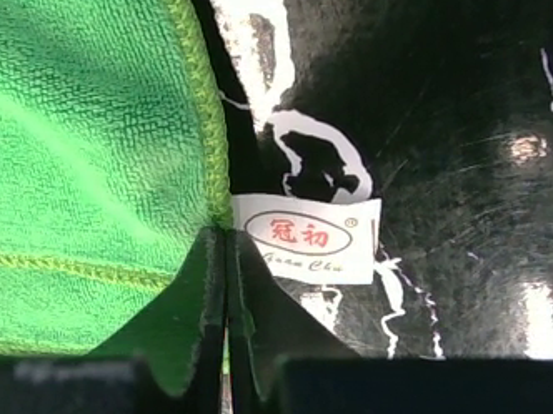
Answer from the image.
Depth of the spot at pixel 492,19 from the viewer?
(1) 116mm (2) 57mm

1

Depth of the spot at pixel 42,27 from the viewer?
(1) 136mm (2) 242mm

1

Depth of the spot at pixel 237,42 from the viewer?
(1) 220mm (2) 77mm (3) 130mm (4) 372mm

3

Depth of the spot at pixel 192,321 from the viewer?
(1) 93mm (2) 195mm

1

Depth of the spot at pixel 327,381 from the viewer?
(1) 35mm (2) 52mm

1

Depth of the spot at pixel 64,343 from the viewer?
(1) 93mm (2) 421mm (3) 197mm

3

